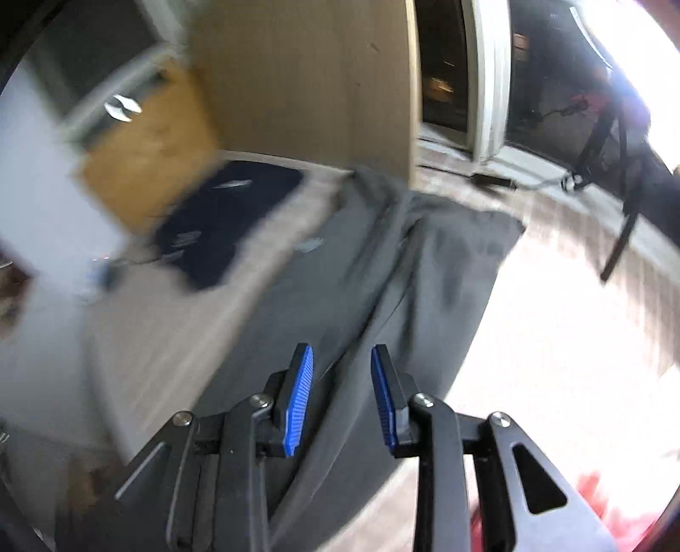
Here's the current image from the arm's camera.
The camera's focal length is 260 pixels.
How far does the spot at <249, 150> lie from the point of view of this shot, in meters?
0.550
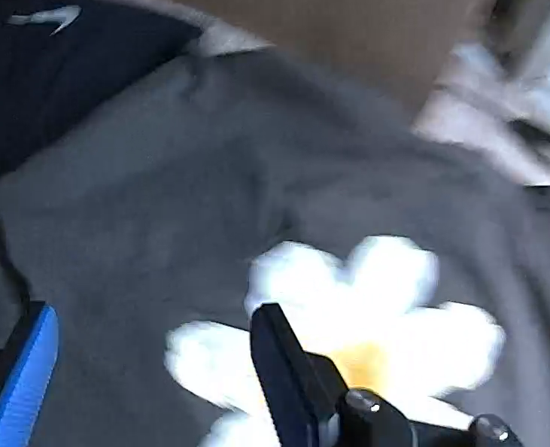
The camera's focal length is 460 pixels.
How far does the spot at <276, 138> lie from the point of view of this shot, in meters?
0.346
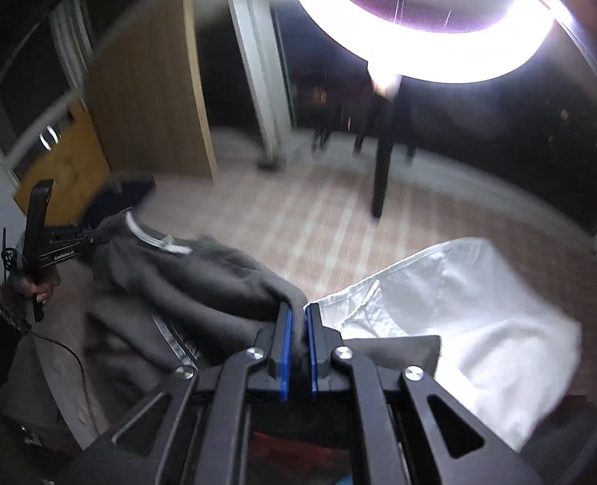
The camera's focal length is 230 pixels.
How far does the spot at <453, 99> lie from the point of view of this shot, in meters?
0.270
